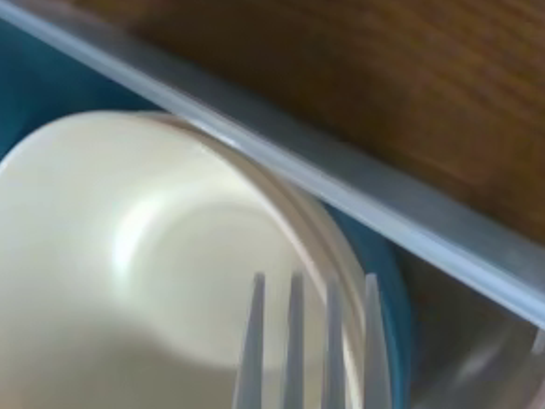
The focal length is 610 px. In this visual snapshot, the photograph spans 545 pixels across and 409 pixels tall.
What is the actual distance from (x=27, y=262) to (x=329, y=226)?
0.13 meters

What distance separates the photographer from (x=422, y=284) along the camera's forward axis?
0.24 m

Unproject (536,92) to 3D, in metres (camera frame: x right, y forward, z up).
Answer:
(0.091, 0.209, 0.039)

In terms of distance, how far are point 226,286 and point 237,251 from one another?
0.058ft

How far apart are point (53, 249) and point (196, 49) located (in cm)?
11.1

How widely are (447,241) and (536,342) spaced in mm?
110

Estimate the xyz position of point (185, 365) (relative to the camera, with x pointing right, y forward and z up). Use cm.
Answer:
(-3.8, 26.7, -7.2)

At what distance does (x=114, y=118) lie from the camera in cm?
18.1

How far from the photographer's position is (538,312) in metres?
0.12

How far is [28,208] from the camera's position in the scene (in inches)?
8.83

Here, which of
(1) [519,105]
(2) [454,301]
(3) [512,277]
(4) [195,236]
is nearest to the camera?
(3) [512,277]

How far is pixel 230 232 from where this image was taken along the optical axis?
246 millimetres

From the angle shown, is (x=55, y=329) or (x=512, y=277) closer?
(x=512, y=277)

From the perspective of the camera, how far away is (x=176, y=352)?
27.0cm

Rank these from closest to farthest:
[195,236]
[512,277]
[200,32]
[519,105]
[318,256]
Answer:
1. [512,277]
2. [318,256]
3. [519,105]
4. [195,236]
5. [200,32]

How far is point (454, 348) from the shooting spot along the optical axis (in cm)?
23.4

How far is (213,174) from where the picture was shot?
0.23m

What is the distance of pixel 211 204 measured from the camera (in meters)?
0.25

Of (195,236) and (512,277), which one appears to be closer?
(512,277)

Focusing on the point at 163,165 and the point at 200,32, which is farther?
the point at 200,32

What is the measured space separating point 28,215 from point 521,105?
183mm

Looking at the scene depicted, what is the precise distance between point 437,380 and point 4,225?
17.7cm

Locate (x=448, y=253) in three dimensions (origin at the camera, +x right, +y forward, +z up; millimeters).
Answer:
(38, 130, -11)
